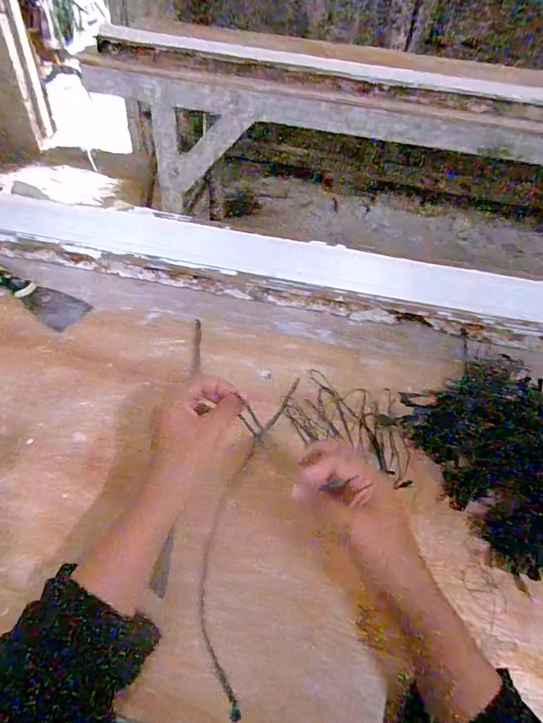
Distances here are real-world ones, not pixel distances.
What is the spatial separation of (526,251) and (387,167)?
27.43 inches

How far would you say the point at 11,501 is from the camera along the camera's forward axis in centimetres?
41.7

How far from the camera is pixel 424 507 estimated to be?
1.473ft

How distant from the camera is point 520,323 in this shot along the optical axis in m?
0.568

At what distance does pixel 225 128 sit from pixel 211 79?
0.466 feet

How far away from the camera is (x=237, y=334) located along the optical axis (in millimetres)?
584

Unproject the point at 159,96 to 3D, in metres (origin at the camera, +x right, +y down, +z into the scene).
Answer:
(-0.302, -0.717, 1.227)

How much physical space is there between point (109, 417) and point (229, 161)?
193.2 centimetres

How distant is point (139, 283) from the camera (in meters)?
0.631

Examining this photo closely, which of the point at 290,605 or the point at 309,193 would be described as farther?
the point at 309,193

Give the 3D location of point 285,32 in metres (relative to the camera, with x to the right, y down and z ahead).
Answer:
(0.059, -1.429, 1.990)

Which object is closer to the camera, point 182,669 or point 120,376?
point 182,669

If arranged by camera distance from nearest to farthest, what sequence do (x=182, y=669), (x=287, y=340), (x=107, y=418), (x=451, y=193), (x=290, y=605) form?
(x=182, y=669) < (x=290, y=605) < (x=107, y=418) < (x=287, y=340) < (x=451, y=193)

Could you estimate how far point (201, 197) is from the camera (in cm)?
221.8

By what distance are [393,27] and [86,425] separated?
2.124m

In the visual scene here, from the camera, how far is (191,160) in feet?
4.702

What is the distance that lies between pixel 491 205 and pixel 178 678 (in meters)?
2.122

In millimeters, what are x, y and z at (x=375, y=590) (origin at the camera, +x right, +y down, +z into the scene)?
(87, 194, 400)

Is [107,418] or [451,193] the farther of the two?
[451,193]

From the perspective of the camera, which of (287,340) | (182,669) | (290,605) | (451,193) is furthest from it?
(451,193)

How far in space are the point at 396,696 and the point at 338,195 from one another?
2.116m

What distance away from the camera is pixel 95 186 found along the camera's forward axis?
7.888 feet

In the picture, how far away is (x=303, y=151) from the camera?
2.107 m
